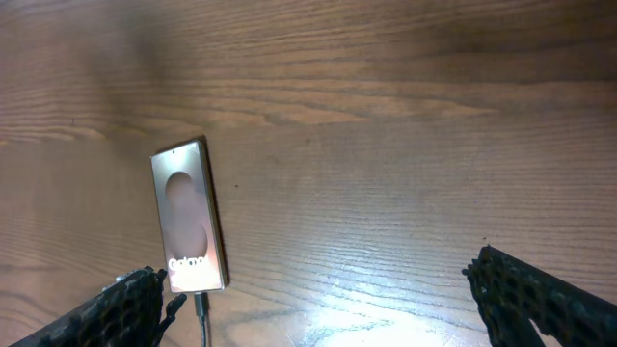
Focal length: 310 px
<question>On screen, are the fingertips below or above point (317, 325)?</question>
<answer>above</answer>
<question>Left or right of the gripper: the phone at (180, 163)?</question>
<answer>left</answer>
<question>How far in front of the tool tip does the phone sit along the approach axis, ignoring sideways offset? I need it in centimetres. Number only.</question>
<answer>24.8</answer>
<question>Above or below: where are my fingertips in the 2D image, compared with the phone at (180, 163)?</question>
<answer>below</answer>
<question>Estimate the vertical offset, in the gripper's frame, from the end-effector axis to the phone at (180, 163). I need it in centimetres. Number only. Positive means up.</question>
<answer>-6.4</answer>
